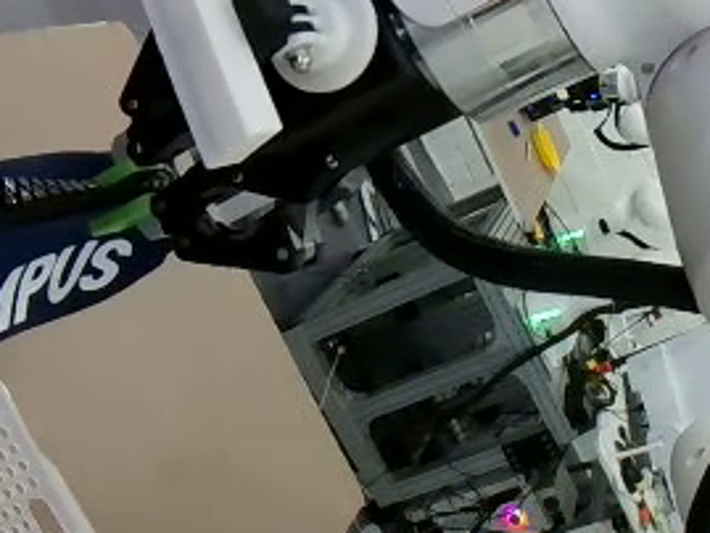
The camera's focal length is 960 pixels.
Prompt: Which is nearer to us in this shot, the spot at 162,254 or the spot at 666,407?
Response: The spot at 162,254.

Prompt: Tell me which of the spot at 289,11 and the spot at 505,418 sits nearer to the lens.
Response: The spot at 289,11.

Prompt: What distance is the spot at 605,389 from the camera at (m)?
Response: 2.49 meters.

Prompt: Depth of the spot at 22,25 from the viewer (m)?
Response: 2.28 meters.

Prompt: Guess how far the spot at 436,523 is from the lens. In m, please.
Response: 2.76 meters.

Prompt: How long would a straight line from the spot at 22,25 to the spot at 666,407 be (m)?
Response: 1.94 meters.

